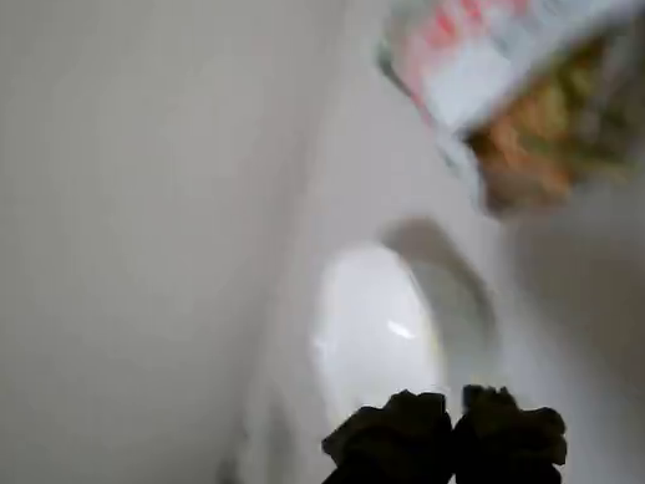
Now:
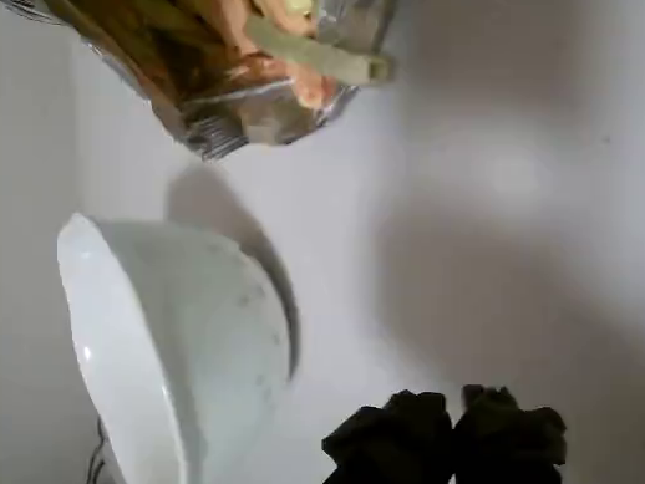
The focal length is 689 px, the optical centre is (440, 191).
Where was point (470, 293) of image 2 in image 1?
out of view
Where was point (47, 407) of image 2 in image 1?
[221, 421]
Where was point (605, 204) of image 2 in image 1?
out of view
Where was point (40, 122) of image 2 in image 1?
[265, 154]
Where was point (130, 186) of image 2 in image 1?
[377, 222]
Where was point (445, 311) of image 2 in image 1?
out of view
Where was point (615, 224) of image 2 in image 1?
out of view
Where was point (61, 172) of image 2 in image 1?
[281, 203]
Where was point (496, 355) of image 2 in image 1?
out of view
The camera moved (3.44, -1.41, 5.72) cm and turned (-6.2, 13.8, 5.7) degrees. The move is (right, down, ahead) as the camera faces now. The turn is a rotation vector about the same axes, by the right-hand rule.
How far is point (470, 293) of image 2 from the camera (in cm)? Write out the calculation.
Match in image 1: out of view, so can't triangulate
Depth by eye ≈ 17.8 cm
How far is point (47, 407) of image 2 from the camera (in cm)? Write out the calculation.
Match in image 1: (221, 421)
Lens distortion: too large to triangulate
Depth by eye ≈ 52.3 cm
